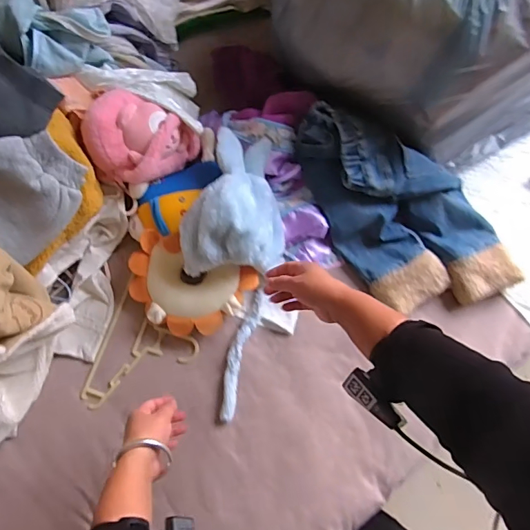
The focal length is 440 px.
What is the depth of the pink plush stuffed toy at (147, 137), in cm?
74.9
